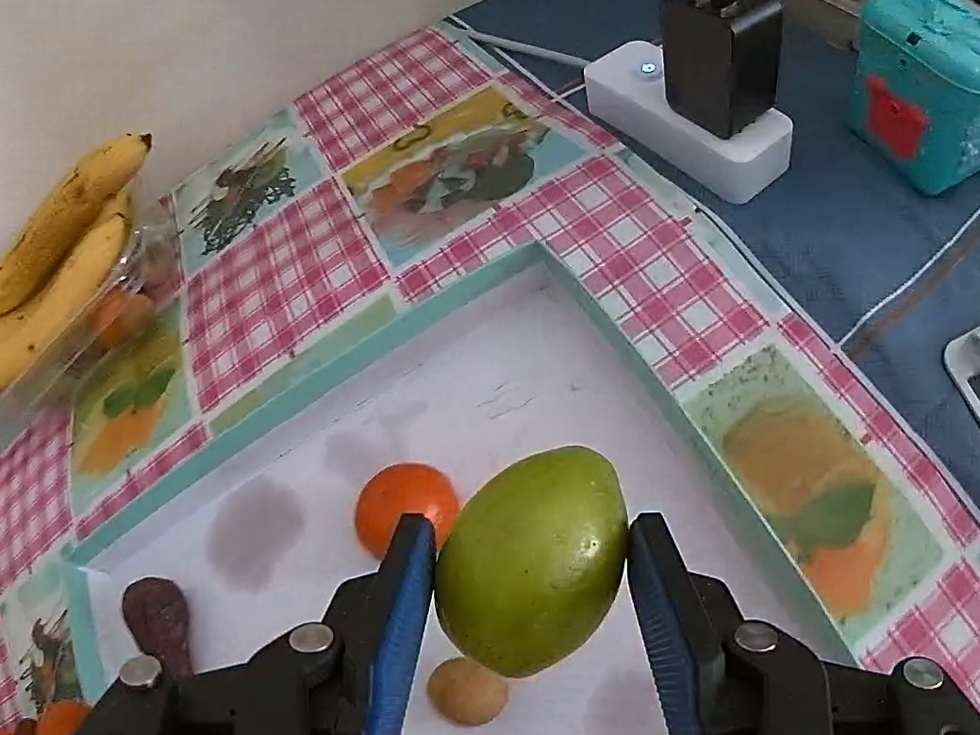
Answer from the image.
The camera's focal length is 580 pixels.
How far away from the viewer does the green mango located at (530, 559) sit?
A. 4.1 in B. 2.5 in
A
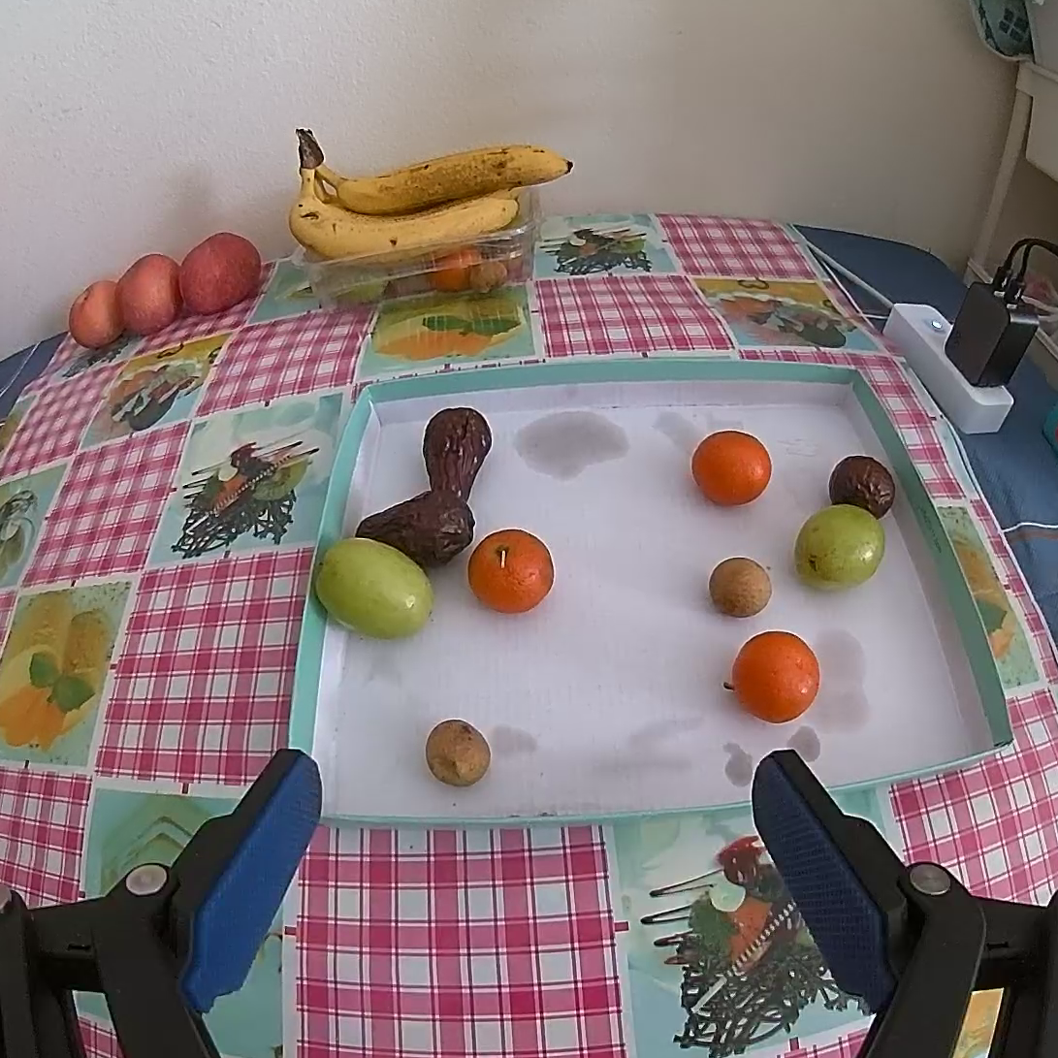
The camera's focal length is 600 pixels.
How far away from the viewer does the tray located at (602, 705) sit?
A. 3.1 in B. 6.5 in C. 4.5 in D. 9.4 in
D
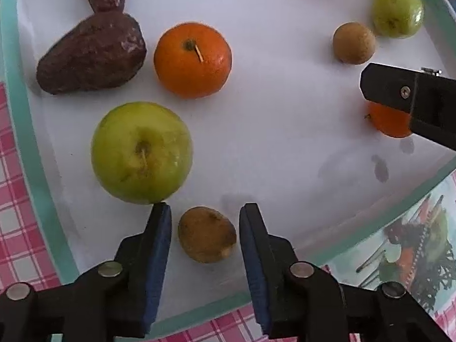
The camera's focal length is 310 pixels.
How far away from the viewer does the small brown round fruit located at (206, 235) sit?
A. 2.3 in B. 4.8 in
B
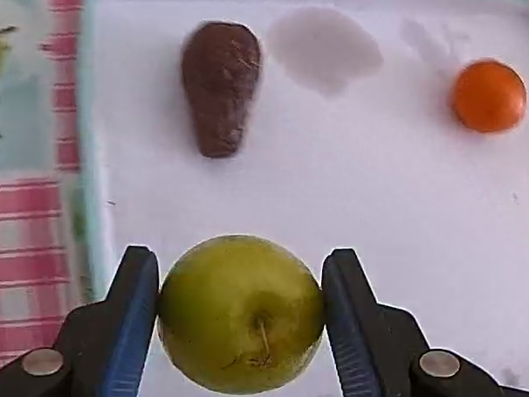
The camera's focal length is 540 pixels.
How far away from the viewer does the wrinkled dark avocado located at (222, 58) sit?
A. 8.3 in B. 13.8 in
A
